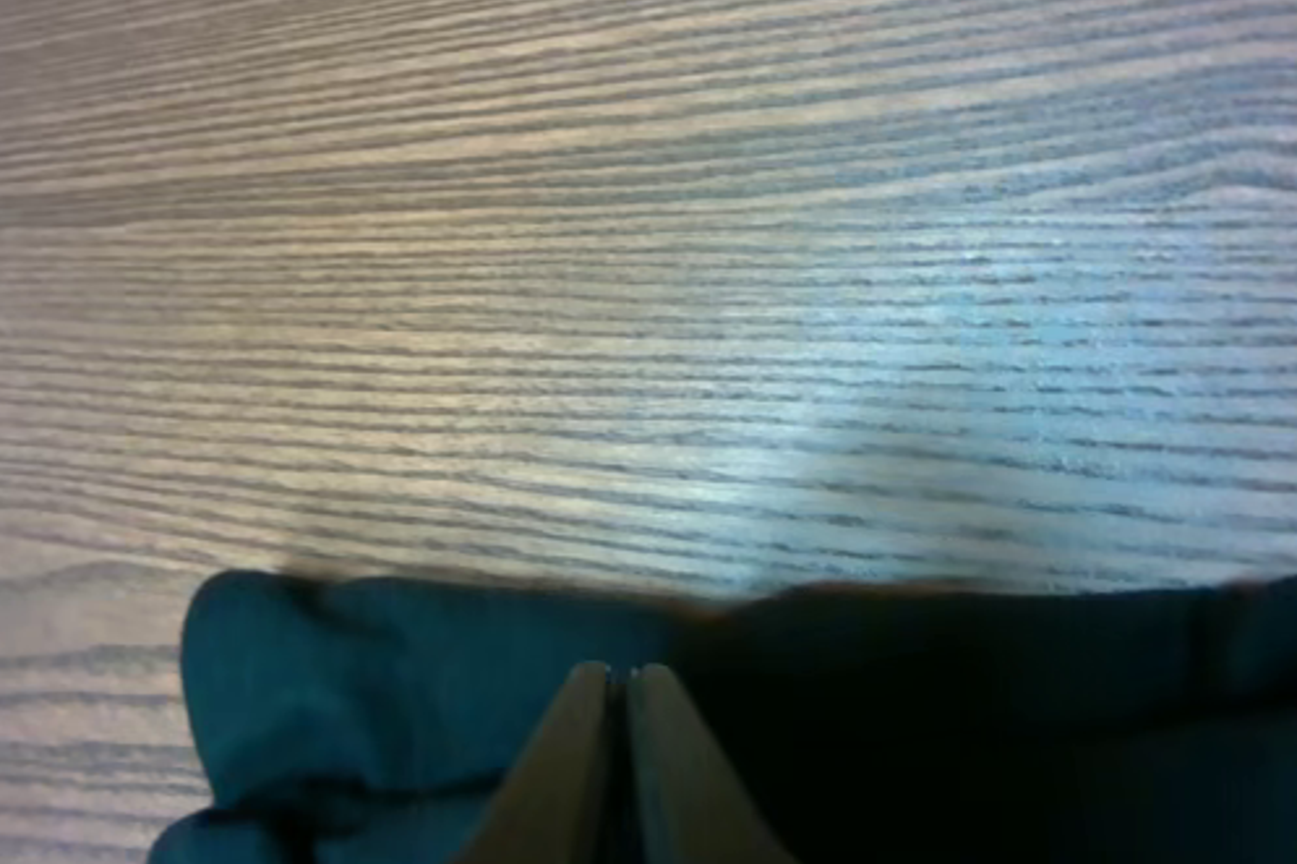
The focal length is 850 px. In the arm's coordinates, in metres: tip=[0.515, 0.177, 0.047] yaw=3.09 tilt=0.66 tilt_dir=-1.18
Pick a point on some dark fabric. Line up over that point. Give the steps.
Dark fabric: pixel (1162, 729)
Where the gripper would land: (707, 656)
Offset right in the picture ≈ 0.065 m
Offset up in the picture ≈ -0.008 m
Picture right, in the arm's axes = (cos(yaw), sin(yaw)) = (cos(3.09), sin(3.09)) = (-0.999, 0.052)
Picture up, in the arm's axes = (-sin(yaw), cos(yaw)) = (-0.052, -0.999)
Move = offset right × picture right + offset up × picture up = 0.065 × (-0.999, 0.052) + (-0.008) × (-0.052, -0.999) = (-0.065, 0.011) m
Goal = tip + move = (0.515, 0.177) + (-0.065, 0.011) = (0.450, 0.188) m
Length of the move = √((-0.065)² + 0.011²) = 0.066 m
Already lined up (within 0.02 m)? 0.066 ≥ 0.02, so no
